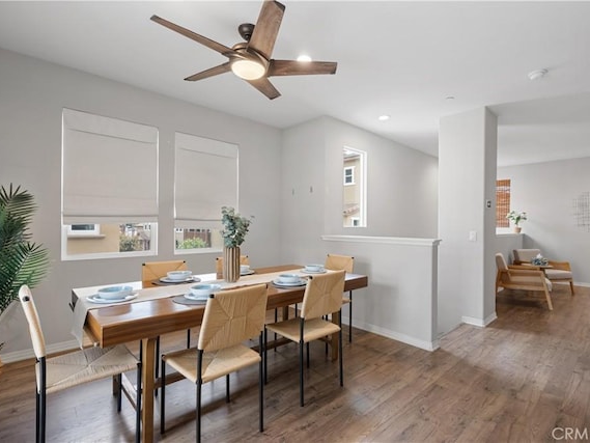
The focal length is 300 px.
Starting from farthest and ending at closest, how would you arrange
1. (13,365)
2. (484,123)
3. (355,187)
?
(355,187), (484,123), (13,365)

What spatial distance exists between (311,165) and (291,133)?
29.8 inches

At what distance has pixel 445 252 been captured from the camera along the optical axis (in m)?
4.26

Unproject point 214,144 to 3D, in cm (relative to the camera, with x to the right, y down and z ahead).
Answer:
(-113, -108, 432)

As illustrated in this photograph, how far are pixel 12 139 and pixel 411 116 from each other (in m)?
4.63

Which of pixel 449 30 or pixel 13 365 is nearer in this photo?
pixel 449 30

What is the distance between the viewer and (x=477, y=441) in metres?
1.81

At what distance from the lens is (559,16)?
2.14 meters

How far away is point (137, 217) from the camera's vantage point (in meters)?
3.65

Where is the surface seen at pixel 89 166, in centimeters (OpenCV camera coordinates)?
(-219, -59, 336)

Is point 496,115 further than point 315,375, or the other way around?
point 496,115

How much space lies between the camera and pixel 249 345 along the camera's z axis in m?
3.35

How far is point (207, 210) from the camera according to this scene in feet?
14.0

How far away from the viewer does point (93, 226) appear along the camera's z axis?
11.5 feet

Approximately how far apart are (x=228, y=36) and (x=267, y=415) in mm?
2940

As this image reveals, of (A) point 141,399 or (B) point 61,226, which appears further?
(B) point 61,226

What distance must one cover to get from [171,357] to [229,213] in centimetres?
110

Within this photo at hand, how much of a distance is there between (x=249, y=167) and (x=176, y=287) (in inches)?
104

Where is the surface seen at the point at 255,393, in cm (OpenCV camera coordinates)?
(-30, 134, 240)

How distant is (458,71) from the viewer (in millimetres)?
2979

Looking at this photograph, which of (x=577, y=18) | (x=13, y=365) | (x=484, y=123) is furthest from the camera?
(x=484, y=123)

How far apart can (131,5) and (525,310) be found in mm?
6059

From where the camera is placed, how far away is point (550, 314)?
4.35 meters
